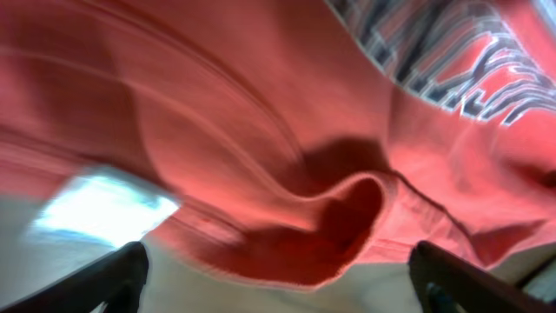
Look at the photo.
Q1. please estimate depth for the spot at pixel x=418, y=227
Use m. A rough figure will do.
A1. About 0.19 metres from the camera.

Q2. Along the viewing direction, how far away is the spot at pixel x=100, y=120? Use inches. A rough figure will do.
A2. Roughly 4 inches from the viewpoint.

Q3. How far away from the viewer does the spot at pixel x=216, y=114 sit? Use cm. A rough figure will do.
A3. About 11 centimetres from the camera.

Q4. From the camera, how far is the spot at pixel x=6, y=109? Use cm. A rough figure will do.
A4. Estimated at 8 centimetres.

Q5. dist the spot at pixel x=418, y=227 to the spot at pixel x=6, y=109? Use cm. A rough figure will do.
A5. ~22 centimetres

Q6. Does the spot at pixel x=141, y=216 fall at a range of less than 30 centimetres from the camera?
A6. Yep

